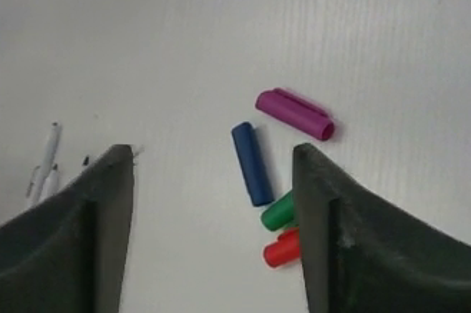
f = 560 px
Prompt: how far sideways is the red cap at <279, 252> from the tool tip
Response: 3.0 centimetres to the right

Prompt: Compute the distance along the gripper's forward axis from the finger tips to the red cap at <279, 252>.
Response: 2.4 centimetres

Prompt: Please say distance from gripper finger tip until the purple cap at <279, 102>.
Response: 13.0 centimetres

